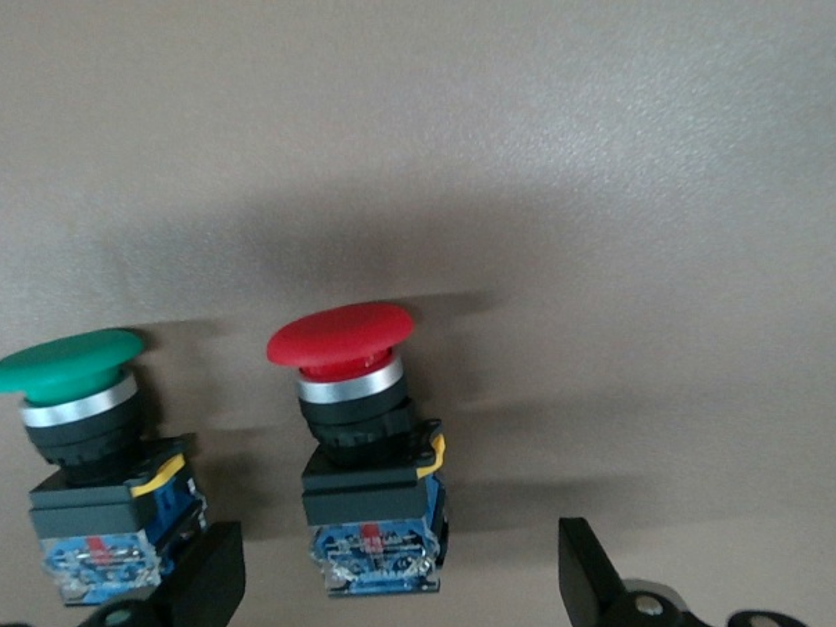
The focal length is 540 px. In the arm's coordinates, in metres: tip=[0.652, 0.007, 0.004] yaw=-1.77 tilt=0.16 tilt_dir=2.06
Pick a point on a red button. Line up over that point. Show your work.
Red button: pixel (355, 443)
Where the gripper would land: (401, 529)
Gap right in the picture: about -0.010 m
Gap up in the picture: about 0.034 m
Picture right, in the arm's axes = (cos(yaw), sin(yaw)) = (cos(-1.77), sin(-1.77)) = (-0.198, -0.980)
Picture up, in the arm's axes = (-sin(yaw), cos(yaw)) = (0.980, -0.198)
Move = gap right * picture right + gap up * picture up = -0.010 * (-0.198, -0.980) + 0.034 * (0.980, -0.198) = (0.035, 0.003) m
New position = tip + move = (0.652, 0.007) + (0.035, 0.003) = (0.687, 0.010) m
Length of the move = sqrt(0.035^2 + 0.003^2) = 0.035 m
Already lined up (within 0.02 m)? 0.035 >= 0.02, so no
